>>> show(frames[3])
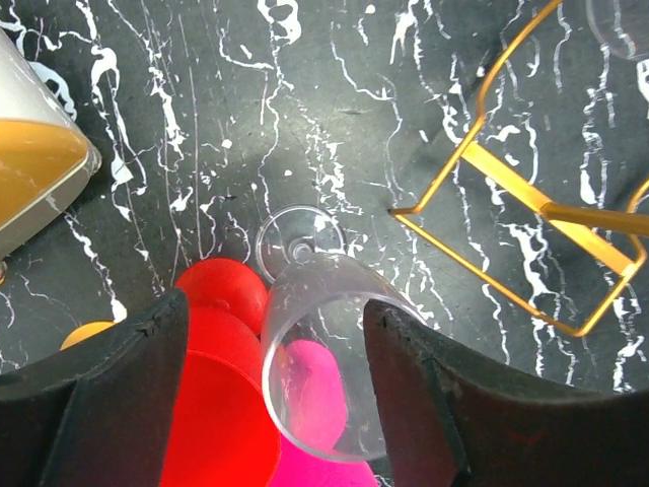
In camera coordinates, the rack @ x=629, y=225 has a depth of 0.23 m.
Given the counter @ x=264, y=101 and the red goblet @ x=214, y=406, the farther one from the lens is the counter.
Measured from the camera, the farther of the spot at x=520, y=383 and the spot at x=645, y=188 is the spot at x=645, y=188.
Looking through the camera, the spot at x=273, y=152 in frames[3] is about 0.32 m away.
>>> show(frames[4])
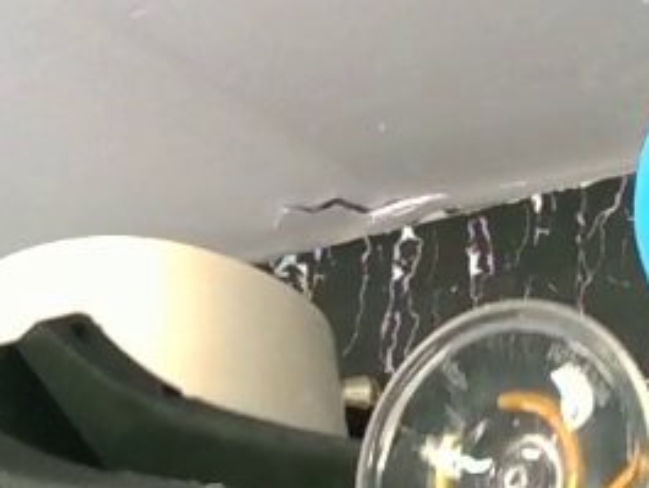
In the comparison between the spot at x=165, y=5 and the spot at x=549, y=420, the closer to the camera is the spot at x=549, y=420.
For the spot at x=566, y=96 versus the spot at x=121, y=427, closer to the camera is the spot at x=121, y=427.
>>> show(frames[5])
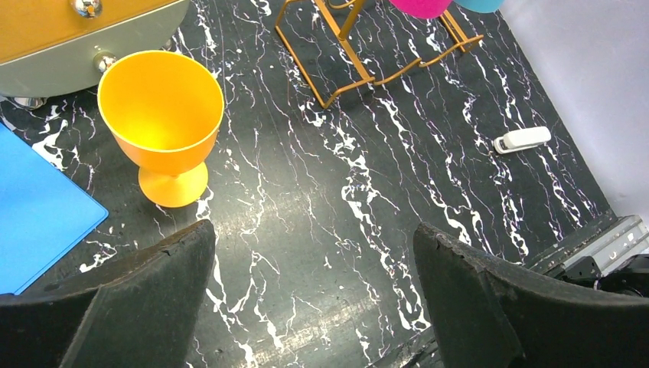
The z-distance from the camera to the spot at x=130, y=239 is 0.35 m.
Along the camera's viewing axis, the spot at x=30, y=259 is 0.31 m out.
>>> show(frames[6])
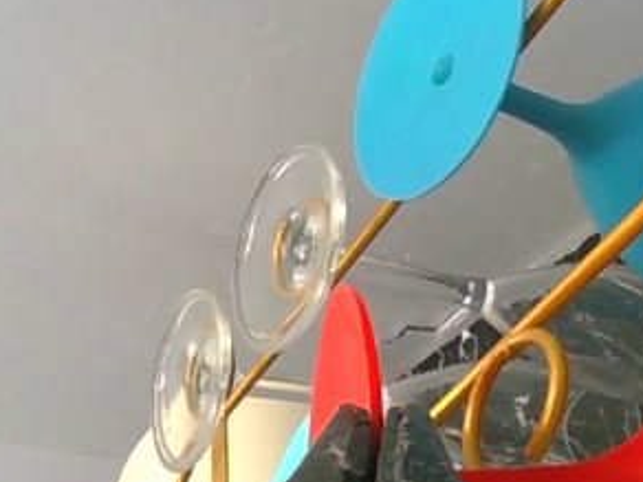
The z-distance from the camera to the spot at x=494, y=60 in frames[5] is 0.65 m.
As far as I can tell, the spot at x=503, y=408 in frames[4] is 0.20 m from the camera.
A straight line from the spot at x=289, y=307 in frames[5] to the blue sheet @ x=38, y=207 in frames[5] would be 0.28 m long.
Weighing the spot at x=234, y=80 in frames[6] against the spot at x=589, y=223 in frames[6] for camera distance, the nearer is the spot at x=234, y=80 in frames[6].
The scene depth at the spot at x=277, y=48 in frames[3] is 0.31 m.
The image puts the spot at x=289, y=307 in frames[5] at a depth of 0.38 m.
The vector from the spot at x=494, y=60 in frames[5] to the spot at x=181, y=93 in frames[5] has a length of 0.62 m.
